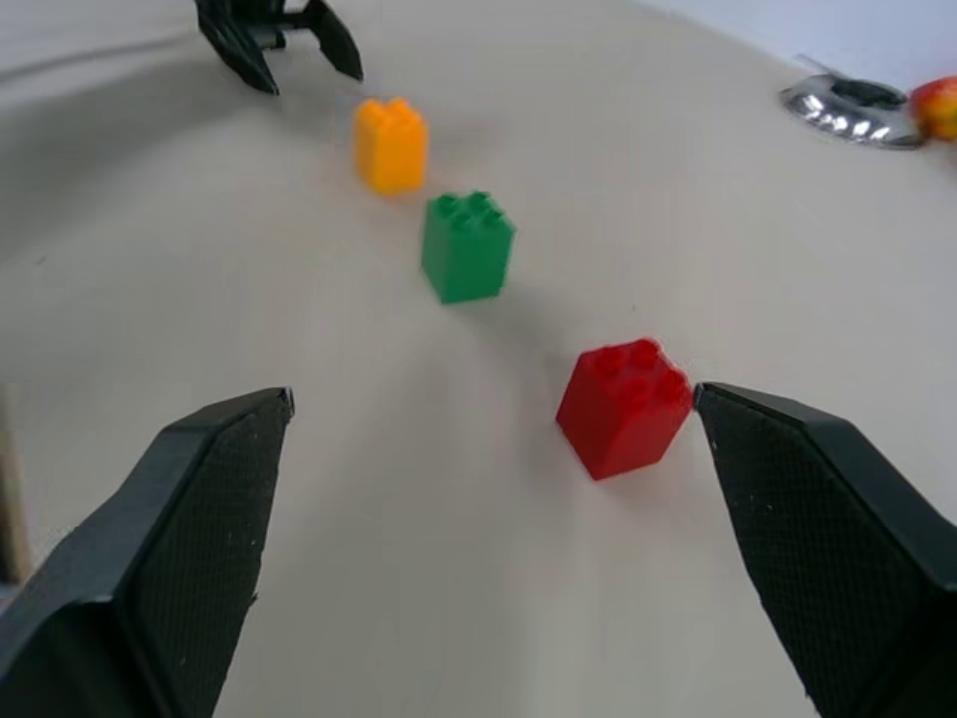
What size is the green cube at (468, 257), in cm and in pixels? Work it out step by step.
Actual size ≈ 4.7 cm
Opposite edges: (468, 196), (468, 299)
Apparent size = 299 − 196 = 103 px
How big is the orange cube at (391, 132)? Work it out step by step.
Actual size ≈ 5.1 cm
Opposite edges: (391, 99), (391, 193)
Apparent size = 193 − 99 = 94 px
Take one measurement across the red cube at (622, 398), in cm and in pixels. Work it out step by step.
Actual size ≈ 4.6 cm
Opposite edges: (607, 347), (642, 466)
Apparent size = √((642 − 607)² + (466 − 347)²) = 124 px
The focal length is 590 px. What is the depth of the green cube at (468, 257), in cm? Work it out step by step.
Depth = focal length × actual size / apparent size = 590 × 4.7 / 103 = 26.9 cm
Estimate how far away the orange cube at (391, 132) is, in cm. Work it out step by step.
Depth = focal length × actual size / apparent size = 590 × 5.1 / 94 = 32.0 cm
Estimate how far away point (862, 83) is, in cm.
58.9
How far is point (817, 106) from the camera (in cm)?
56.2
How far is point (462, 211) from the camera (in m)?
0.26
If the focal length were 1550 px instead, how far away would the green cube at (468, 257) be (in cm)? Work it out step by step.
Depth = focal length × actual size / apparent size = 1550 × 4.7 / 103 = 70.7 cm
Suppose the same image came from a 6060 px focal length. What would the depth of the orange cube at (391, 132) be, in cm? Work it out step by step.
Depth = focal length × actual size / apparent size = 6060 × 5.1 / 94 = 328.8 cm
